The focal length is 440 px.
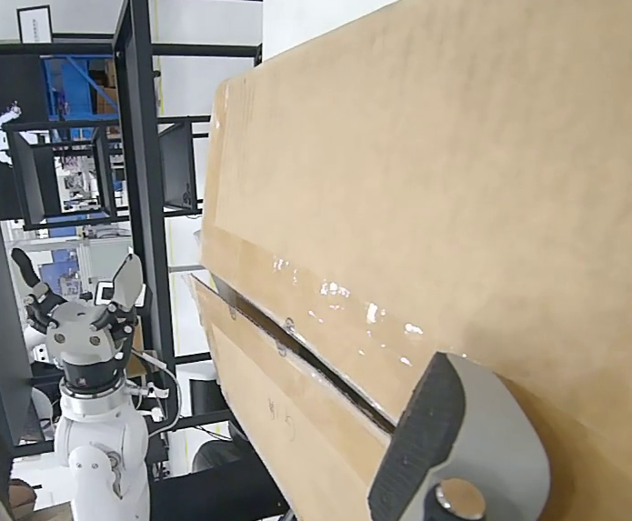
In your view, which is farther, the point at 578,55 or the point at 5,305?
the point at 5,305

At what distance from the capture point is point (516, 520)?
77 mm

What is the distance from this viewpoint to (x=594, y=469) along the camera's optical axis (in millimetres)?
84

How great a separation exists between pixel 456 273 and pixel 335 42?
0.097m

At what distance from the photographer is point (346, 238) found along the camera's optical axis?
6.20 inches

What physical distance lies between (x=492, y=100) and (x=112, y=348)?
41.2 cm

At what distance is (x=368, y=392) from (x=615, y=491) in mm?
73

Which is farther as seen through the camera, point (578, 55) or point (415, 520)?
point (578, 55)

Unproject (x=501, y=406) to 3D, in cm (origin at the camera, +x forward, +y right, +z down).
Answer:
(8.9, 3.5, 2.9)

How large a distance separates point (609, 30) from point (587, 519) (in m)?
0.090

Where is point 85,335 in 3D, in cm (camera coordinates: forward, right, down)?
(39.8, -23.1, 7.6)

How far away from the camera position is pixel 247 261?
232 millimetres

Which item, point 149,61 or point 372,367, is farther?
point 149,61

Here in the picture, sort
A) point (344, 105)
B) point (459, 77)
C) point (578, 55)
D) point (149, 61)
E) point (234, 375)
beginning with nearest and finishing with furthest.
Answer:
point (578, 55), point (459, 77), point (344, 105), point (234, 375), point (149, 61)

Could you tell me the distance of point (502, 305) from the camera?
0.344ft

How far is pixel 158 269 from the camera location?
30.69 inches

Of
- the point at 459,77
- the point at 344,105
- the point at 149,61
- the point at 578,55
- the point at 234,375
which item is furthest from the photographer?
the point at 149,61

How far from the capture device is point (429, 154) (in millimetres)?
126

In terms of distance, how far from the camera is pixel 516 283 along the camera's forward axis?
0.335 ft

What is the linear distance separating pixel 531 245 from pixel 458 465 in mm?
48

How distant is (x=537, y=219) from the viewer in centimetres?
10.0

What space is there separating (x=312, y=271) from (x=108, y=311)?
304 mm

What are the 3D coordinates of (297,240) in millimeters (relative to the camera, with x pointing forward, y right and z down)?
(186, -9, -7)
